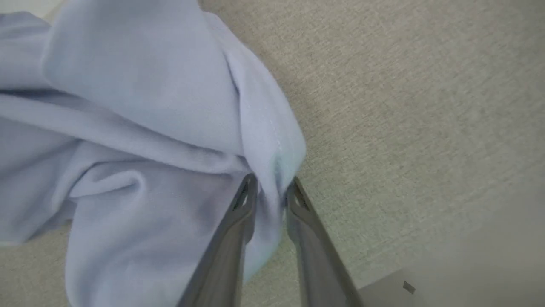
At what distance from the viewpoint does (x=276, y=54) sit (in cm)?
13.2

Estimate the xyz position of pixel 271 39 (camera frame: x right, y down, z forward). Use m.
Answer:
(-0.001, -0.073, 0.133)

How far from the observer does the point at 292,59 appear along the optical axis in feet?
0.424

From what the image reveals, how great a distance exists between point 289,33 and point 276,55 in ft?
0.053

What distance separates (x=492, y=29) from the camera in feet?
0.344

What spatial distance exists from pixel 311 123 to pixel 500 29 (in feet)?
0.369

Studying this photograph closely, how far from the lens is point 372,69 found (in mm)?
117

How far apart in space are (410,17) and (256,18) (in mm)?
93

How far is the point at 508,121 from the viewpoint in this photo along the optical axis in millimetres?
100

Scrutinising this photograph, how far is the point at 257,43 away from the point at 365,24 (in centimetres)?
6.6

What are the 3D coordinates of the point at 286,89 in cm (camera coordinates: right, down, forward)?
(0.9, -3.9, 12.8)

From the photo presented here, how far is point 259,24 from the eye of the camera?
0.138m

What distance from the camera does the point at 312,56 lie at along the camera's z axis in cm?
12.7

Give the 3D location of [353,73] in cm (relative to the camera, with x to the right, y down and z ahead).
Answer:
(4.6, -4.5, 12.0)

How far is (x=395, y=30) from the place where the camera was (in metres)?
0.116

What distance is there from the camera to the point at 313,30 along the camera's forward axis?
0.420 ft
